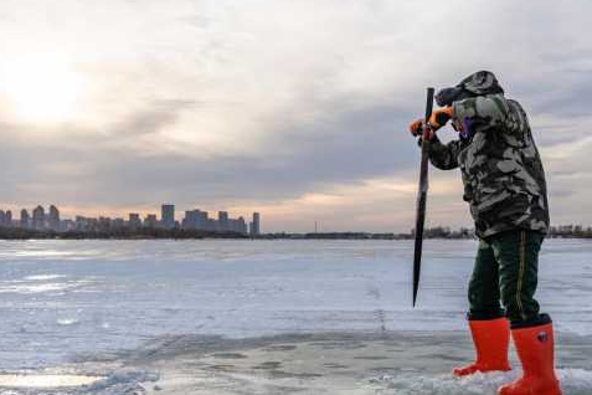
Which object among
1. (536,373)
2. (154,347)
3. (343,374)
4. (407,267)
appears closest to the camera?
(536,373)

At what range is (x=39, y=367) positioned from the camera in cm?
422

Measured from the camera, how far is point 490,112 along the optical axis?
11.1ft

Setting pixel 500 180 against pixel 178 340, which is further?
pixel 178 340

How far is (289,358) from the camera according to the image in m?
4.56

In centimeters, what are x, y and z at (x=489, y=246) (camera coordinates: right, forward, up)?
(117, 383, -30)

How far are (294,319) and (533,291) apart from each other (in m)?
3.72

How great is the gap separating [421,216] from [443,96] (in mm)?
855

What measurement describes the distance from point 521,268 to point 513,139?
0.72 m

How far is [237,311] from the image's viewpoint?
7.58 m

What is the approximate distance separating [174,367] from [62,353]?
3.46 ft

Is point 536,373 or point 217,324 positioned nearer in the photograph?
point 536,373

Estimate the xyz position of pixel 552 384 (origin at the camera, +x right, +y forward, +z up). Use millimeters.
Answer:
(1347, 3290, -979)

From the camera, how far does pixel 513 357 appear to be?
4672 millimetres

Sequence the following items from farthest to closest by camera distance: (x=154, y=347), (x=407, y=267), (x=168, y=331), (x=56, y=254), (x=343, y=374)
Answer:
(x=56, y=254) > (x=407, y=267) > (x=168, y=331) > (x=154, y=347) > (x=343, y=374)

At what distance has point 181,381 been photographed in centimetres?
375

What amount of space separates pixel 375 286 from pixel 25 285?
6.30 m

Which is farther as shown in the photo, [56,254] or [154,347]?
[56,254]

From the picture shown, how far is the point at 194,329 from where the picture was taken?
6021 millimetres

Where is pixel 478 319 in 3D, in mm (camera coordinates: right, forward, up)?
(1128, 3903, -756)

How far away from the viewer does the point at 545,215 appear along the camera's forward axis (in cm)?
351

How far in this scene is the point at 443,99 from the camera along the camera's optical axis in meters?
3.94

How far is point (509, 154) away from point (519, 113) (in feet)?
0.75
